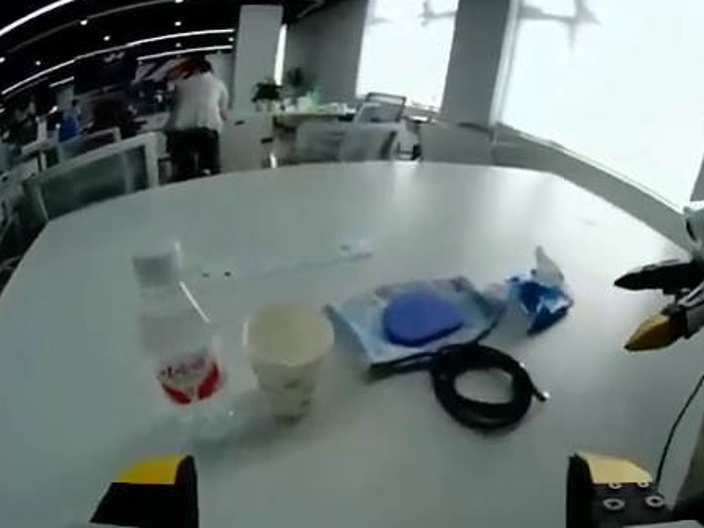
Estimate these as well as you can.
### To approach the white paper cup from the side away from the blue disc, do I come in from the right or left, in the camera view?
left

### If someone pokes the right side of the blue disc from the camera's perspective, does it slide closer or farther with respect to the white paper cup?
closer

### With fake shallow focus locked on the nearest part of the scene, which of the white paper cup or the blue disc would look crisper?
the white paper cup

### If the gripper always grabs whichever remaining object is closest to the camera, would it grab the blue disc earlier than the white paper cup?
no

